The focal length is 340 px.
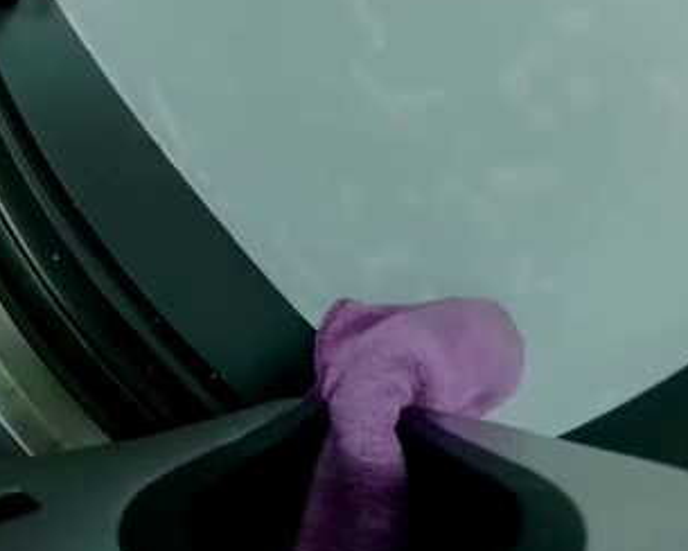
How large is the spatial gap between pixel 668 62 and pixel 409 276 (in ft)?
0.403

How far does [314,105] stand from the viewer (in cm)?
11.4

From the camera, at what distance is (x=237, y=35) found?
0.109 metres

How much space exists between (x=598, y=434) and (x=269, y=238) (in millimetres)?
175

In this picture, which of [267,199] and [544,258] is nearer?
[544,258]

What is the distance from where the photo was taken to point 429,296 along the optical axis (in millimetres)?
133

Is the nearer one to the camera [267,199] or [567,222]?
[567,222]

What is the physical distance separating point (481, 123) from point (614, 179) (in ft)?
0.169

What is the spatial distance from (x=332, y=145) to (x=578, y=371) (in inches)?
5.49

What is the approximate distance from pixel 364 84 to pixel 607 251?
0.353ft

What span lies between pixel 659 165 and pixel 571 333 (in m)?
0.073

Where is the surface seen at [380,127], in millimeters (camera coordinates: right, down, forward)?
(12, -51, 111)

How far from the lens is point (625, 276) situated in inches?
4.15

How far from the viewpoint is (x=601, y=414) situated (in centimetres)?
13.2

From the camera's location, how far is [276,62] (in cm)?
11.0

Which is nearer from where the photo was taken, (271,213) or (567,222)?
(567,222)

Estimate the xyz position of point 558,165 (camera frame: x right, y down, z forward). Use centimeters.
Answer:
(7.2, -3.6, 9.8)

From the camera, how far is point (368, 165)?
0.118 meters

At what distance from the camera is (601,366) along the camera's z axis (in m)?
0.124

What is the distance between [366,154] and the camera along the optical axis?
0.382ft

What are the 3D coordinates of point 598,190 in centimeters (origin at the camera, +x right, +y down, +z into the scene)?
(8.8, -2.8, 9.7)
